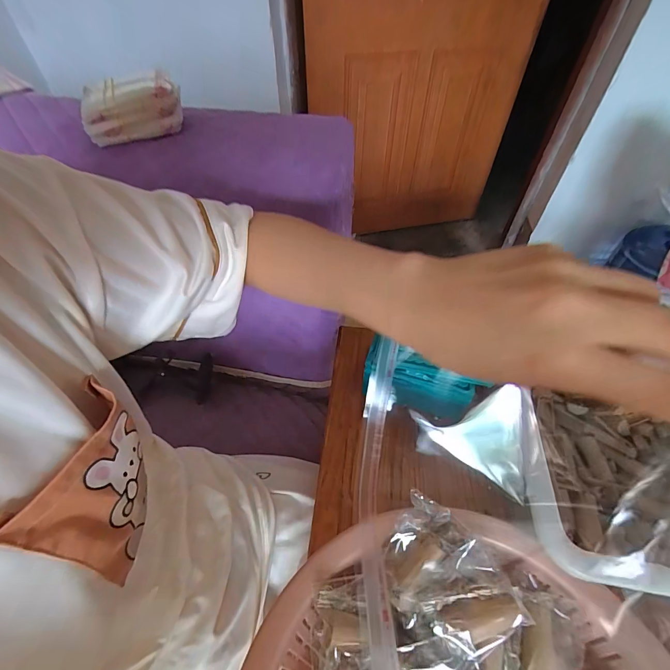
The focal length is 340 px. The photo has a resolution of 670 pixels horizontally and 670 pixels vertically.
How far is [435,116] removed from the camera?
117.4 centimetres

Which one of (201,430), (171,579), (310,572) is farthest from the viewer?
(201,430)

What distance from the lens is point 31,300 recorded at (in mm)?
192

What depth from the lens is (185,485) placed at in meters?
0.349

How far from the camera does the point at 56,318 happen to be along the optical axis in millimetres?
207

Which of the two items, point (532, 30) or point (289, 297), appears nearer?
point (289, 297)

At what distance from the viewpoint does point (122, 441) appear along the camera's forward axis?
238 mm

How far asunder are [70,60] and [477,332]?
4.881 ft

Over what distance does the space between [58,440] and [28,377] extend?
43 mm

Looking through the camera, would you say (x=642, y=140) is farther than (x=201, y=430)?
Yes

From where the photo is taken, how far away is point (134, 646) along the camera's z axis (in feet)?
0.839

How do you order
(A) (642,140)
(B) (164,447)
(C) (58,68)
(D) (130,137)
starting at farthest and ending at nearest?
(C) (58,68) → (A) (642,140) → (D) (130,137) → (B) (164,447)

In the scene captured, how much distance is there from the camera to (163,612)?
0.906 feet

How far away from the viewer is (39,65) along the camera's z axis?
40.40 inches

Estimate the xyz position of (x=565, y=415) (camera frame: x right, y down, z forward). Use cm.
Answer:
(26.9, 9.4, 40.0)

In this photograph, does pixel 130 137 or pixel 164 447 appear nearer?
pixel 164 447

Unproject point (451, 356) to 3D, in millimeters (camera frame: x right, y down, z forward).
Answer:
(56, 11, 167)

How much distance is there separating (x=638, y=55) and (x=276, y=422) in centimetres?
106.7

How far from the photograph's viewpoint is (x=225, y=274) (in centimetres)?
28.3

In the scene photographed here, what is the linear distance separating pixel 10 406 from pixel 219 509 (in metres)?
0.232

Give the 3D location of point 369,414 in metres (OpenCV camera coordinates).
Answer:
(0.026, 0.058, 0.251)

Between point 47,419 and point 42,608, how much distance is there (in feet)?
0.330

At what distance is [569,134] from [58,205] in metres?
1.218
